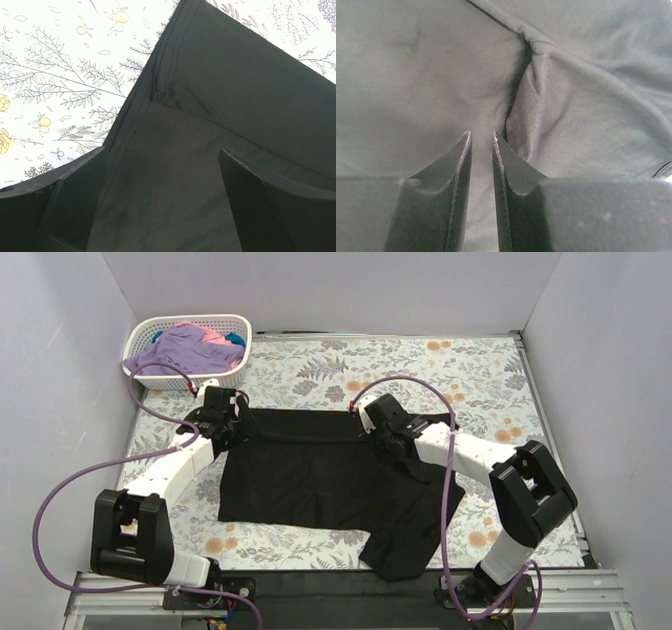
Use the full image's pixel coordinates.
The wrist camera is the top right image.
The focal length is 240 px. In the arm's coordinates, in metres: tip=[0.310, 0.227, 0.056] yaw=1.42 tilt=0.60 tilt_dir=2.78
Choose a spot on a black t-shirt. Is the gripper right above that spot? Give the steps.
Black t-shirt: pixel (397, 48)
Where the gripper would land: (474, 115)
Error right in the image ≈ -0.052 m
Error up in the image ≈ 0.052 m
Image right, in the arm's axes = (cos(yaw), sin(yaw)) = (cos(1.42), sin(1.42)) = (0.150, 0.989)
Image up, in the arm's axes = (-sin(yaw), cos(yaw)) = (-0.989, 0.150)
Move = error right × image right + error up × image up = -0.052 × (0.150, 0.989) + 0.052 × (-0.989, 0.150) = (-0.059, -0.044) m
Goal = tip + move = (0.310, 0.227) + (-0.059, -0.044) = (0.251, 0.183) m
Length of the move = √((-0.059)² + (-0.044)²) = 0.074 m
Lined up (within 0.02 m)? 0.074 ≥ 0.02, so no
